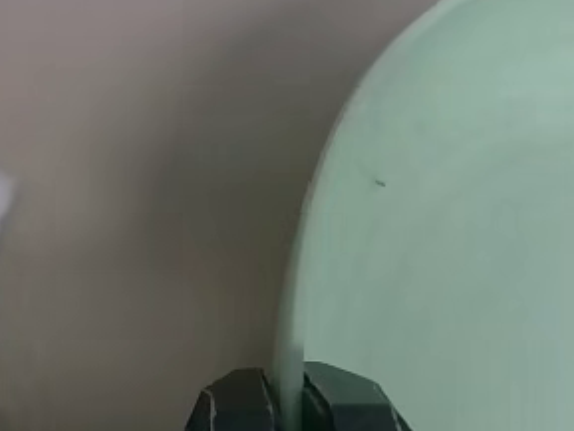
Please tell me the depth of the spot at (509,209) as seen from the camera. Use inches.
~5.7 inches
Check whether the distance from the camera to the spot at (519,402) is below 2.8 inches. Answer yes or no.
no
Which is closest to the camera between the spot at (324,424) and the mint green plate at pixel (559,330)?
the spot at (324,424)
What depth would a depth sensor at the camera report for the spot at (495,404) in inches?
~5.0 inches
